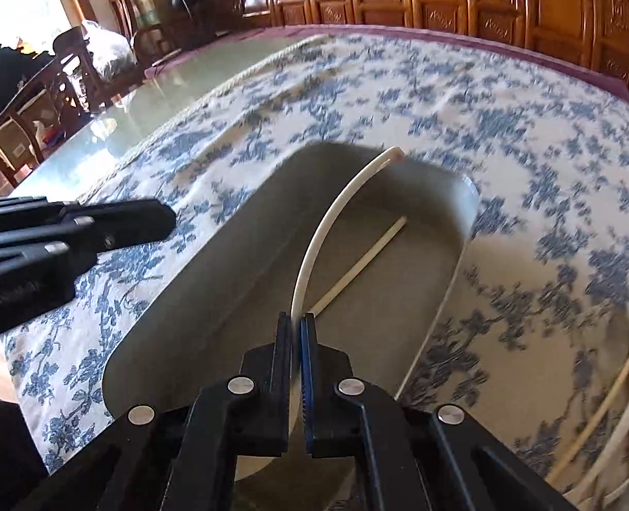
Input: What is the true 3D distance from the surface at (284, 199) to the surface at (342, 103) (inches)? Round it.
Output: 9 inches
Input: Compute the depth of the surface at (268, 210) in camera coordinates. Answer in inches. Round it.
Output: 8 inches
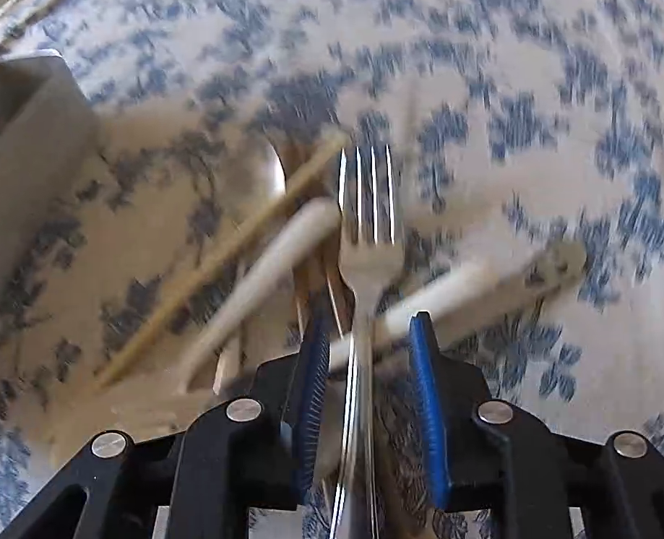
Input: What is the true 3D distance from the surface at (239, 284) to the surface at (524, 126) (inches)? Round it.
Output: 6 inches
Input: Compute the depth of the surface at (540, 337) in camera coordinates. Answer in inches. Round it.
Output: 6 inches
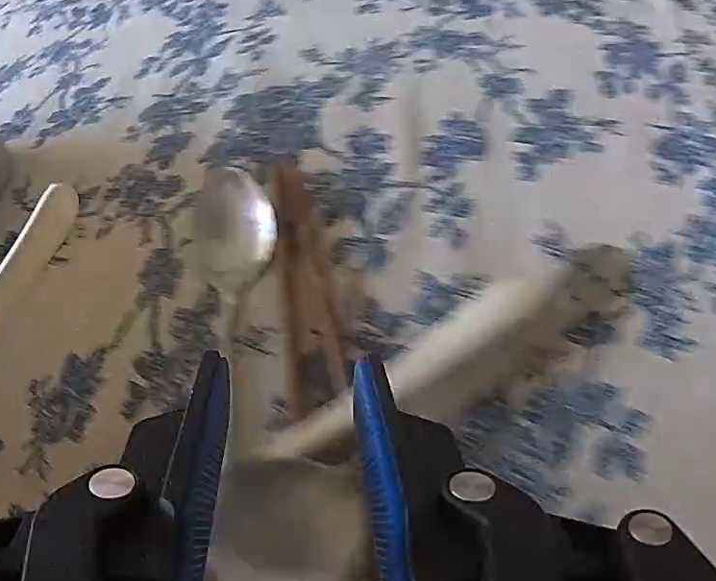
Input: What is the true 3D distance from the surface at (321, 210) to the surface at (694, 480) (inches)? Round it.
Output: 6 inches
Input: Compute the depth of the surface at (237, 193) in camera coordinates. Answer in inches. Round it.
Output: 9 inches
